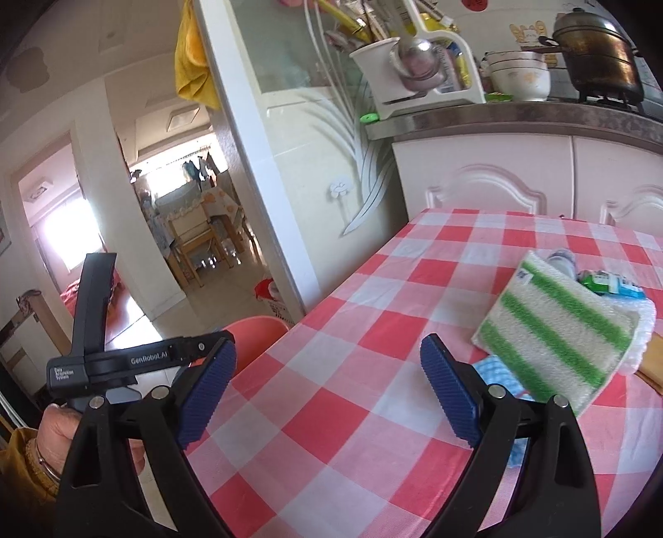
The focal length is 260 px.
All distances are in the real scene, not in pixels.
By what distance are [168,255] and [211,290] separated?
566 millimetres

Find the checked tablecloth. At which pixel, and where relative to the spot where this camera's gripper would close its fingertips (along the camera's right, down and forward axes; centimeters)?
[332, 435], offset (0.2, 9.4, 4.1)

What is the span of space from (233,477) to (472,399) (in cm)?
20.0

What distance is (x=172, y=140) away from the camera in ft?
12.830

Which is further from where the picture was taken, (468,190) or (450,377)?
(468,190)

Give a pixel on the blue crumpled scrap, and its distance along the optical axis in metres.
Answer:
(497, 375), 0.127 metres

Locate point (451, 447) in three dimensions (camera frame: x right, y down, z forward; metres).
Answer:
(0.085, 0.123, 0.128)

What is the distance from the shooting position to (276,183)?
1.385 ft

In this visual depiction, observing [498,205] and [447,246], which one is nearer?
[447,246]

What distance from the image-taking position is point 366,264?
38.4 cm

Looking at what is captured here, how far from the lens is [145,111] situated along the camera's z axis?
2.330m

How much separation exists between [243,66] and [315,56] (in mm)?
196

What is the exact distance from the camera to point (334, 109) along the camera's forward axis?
0.505 meters

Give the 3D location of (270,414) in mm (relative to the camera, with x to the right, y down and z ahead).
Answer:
(-53, 134, 203)

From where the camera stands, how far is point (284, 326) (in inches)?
17.10

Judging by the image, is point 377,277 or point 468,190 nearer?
point 377,277

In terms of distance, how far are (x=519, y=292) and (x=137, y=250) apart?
242.5 centimetres

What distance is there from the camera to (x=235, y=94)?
0.333 meters

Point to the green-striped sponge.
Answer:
[555, 335]

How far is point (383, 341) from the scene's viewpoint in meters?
0.242
